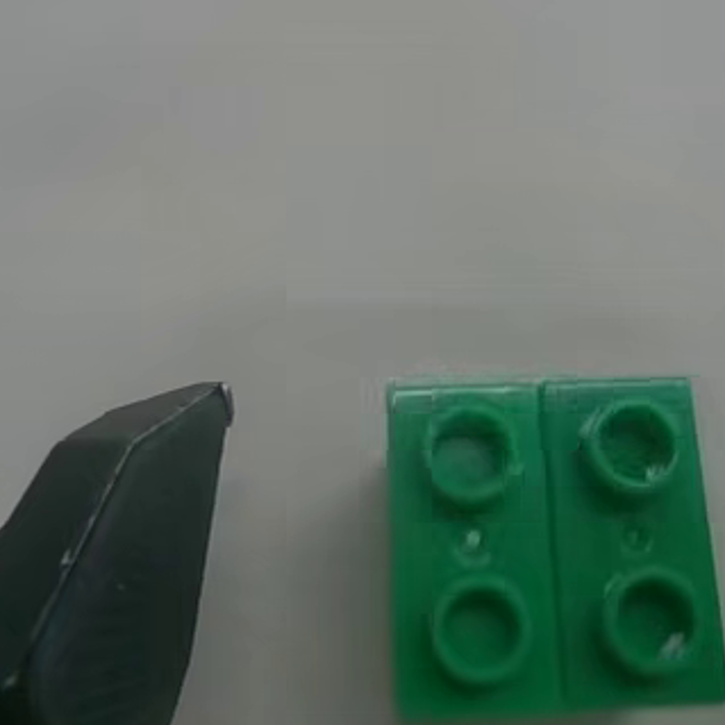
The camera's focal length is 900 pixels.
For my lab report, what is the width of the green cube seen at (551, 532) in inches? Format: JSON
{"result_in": 1.2}

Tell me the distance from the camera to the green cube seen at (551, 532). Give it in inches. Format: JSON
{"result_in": 3.5}

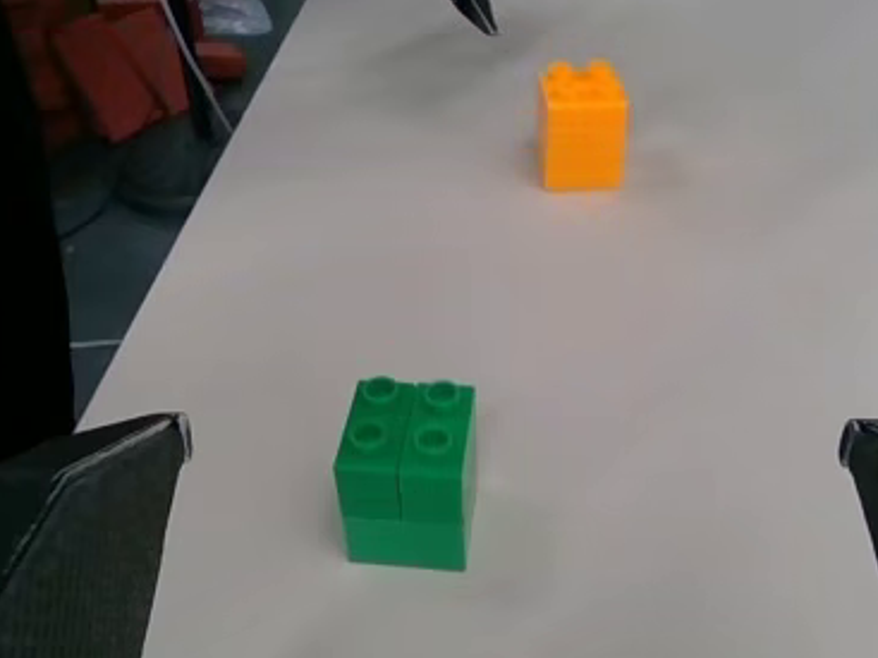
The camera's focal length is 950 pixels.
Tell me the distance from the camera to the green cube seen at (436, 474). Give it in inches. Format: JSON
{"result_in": 8.3}

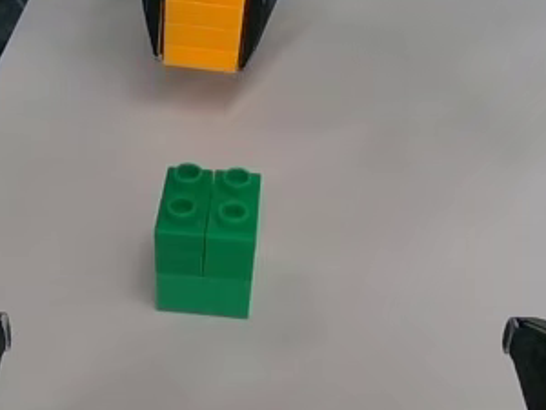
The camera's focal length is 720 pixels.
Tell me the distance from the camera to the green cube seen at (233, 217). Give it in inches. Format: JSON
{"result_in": 8.2}

